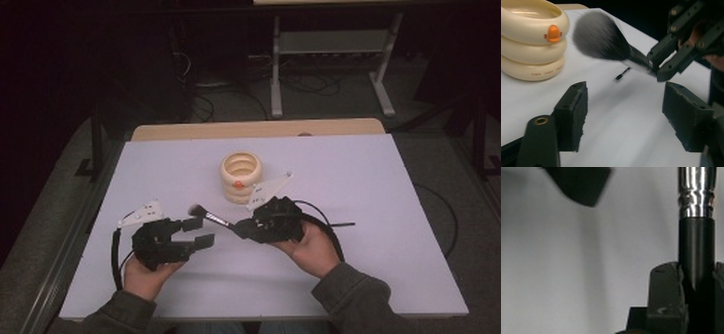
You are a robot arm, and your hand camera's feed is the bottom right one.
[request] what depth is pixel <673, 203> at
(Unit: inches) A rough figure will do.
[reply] 11
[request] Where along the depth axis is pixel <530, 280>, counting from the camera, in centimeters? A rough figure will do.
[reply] 25
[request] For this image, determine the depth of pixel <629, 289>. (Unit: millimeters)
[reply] 235
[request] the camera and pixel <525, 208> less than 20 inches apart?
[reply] yep
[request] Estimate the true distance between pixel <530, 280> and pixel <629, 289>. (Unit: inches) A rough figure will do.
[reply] 3
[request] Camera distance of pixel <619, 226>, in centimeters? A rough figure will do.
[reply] 27
